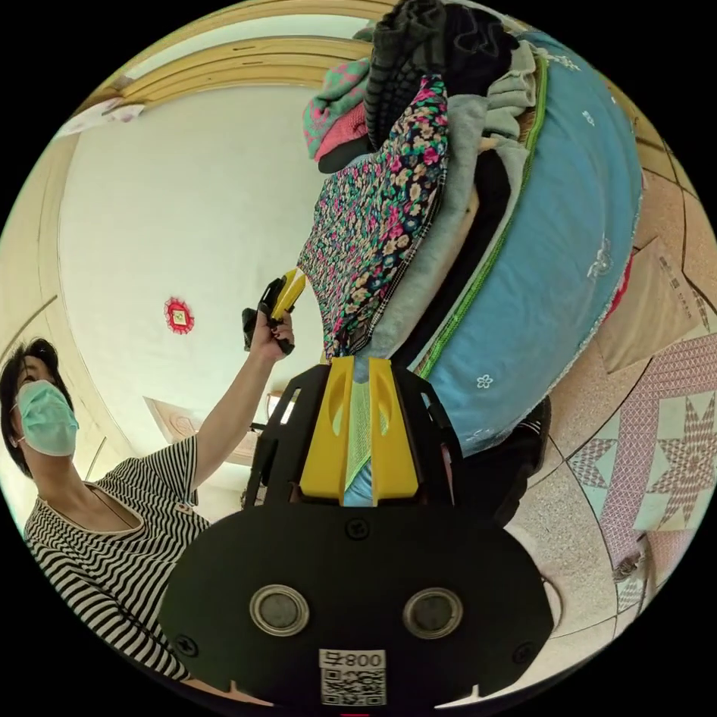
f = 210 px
Operator: Please tell me the depth of the point at (x=471, y=253) as seen from the camera. Report lengths in mm. No need to be exact. Reply in plain English.
Robot: Its depth is about 138 mm.
Operator: For this image, determine the depth of the point at (x=210, y=488). Report lengths in mm. No need to be exact. Reply in plain English.
Robot: Roughly 2599 mm.
Operator: How far away from the viewer does the point at (x=508, y=361) sit? Report lengths in mm. No need to be exact. Reply in plain English.
Robot: That's 184 mm.
Operator: What is the depth separation between the point at (x=405, y=480) and the point at (x=467, y=334), the farther of the two? Report lengths in mm. No need to be exact. Reply in plain English.
Robot: About 114 mm.
Operator: Quick check: how far is the point at (x=445, y=496) from the point at (x=463, y=362)? Report lengths in mm. No need to be exact. Reply in plain English.
Robot: Just about 162 mm.
Operator: Find the real distance, not the image one, between the point at (x=405, y=480) and the point at (x=508, y=361). Report lengths in mm. No need to be exact. Reply in plain English.
Robot: Approximately 188 mm.
